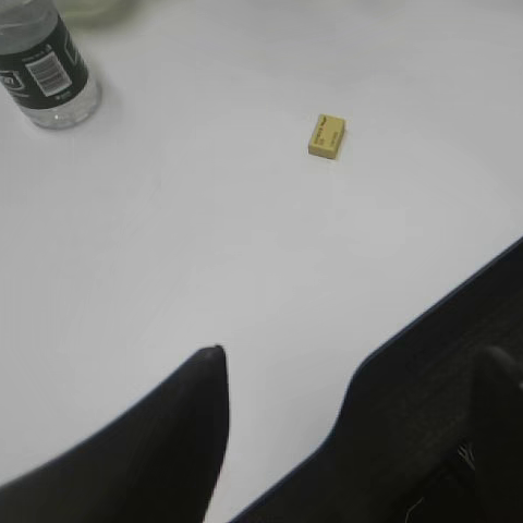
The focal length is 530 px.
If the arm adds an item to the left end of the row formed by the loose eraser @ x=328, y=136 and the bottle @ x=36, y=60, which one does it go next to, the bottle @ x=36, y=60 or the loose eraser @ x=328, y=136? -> the bottle
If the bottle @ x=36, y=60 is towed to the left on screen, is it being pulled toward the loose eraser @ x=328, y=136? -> no
